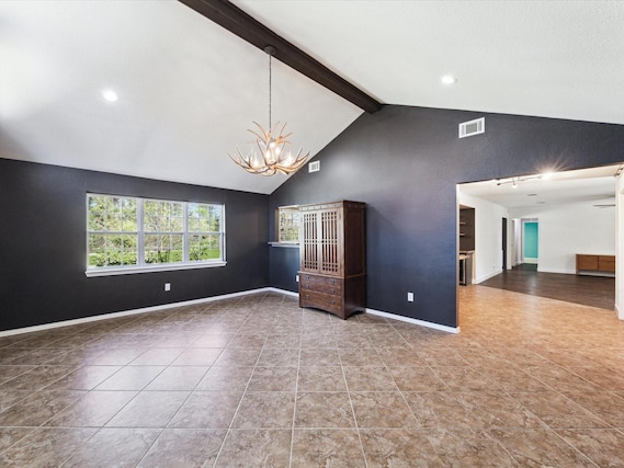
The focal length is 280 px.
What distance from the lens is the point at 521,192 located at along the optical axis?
252 inches

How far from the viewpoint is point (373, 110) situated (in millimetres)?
4446

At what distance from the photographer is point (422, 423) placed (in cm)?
197

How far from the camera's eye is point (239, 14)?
2.61m

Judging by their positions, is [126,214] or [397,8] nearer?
[397,8]

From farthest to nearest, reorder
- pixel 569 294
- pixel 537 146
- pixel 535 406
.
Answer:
pixel 569 294
pixel 537 146
pixel 535 406

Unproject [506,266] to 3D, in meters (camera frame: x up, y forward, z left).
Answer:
(-1.16, 9.94, -6.85)

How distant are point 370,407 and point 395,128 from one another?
12.5 ft

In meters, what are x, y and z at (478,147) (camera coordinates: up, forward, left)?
(1.10, 3.55, -2.11)

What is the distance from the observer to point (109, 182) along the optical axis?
4397 millimetres

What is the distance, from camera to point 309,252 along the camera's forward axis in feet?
16.1

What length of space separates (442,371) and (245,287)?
4.39 metres

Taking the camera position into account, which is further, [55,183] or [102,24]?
[55,183]

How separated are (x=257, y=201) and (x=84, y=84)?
12.1 feet

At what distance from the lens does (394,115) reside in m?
4.37

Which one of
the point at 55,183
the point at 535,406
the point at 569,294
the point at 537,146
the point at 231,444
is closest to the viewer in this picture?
the point at 231,444

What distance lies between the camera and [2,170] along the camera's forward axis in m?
3.57

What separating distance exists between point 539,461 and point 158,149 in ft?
17.1

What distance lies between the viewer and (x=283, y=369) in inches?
108

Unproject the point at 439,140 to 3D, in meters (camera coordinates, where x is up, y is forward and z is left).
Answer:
(1.30, 3.91, -1.77)

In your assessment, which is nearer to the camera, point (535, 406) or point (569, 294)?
point (535, 406)

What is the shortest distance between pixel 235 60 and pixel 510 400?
428cm

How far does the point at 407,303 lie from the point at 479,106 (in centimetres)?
277
